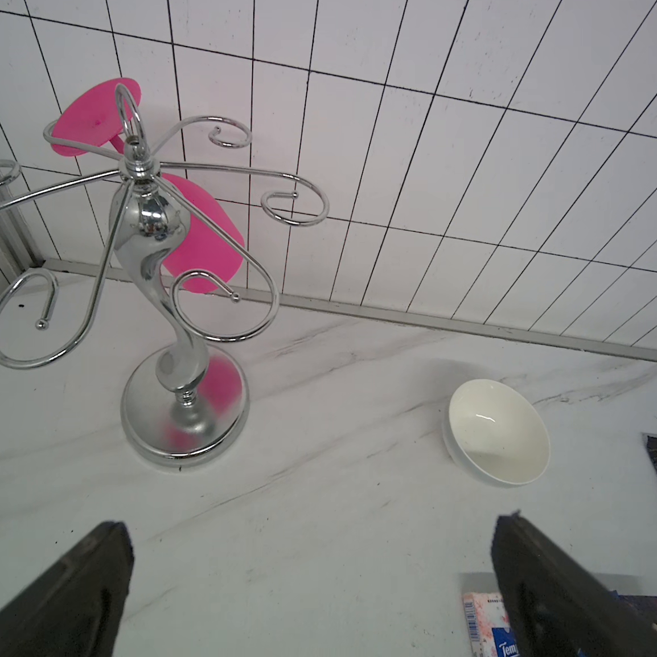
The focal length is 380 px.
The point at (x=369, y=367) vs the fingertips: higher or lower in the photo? In the photo, the point at (x=369, y=367) appears higher than the fingertips.
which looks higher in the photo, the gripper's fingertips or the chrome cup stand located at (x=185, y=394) In the photo, the chrome cup stand located at (x=185, y=394) appears higher than the gripper's fingertips.
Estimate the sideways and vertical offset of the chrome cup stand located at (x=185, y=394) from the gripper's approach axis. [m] The sideways and vertical offset from the gripper's axis to the chrome cup stand located at (x=185, y=394) is 0.127 meters to the left and 0.180 meters down.
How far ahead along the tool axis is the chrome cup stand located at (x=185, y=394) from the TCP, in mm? 285 millimeters ahead.
